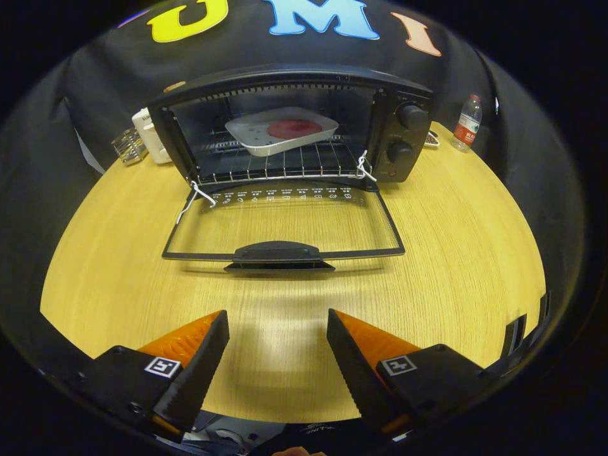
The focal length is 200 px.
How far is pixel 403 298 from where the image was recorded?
186 mm

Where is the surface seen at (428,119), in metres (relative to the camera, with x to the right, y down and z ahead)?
(0.163, -0.156, 0.183)

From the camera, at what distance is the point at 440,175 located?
1.118 feet

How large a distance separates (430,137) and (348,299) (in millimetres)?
523

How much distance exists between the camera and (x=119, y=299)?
0.530ft

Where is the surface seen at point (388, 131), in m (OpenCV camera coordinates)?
(0.107, -0.135, 0.208)

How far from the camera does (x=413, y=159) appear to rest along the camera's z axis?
0.765 feet

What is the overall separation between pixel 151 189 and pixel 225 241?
8.87 inches

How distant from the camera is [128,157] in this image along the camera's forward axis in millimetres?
343

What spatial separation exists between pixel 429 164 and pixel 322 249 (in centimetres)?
34.2

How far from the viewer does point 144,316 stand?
0.155 m

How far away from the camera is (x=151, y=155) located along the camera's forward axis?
12.33 inches

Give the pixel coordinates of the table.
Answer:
(123, 265)

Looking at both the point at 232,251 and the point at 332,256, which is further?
the point at 232,251

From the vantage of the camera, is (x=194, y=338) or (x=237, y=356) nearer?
(x=194, y=338)

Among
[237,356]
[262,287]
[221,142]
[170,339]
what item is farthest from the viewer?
[221,142]

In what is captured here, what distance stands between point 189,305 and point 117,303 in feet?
0.392

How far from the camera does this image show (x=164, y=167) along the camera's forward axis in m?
0.344
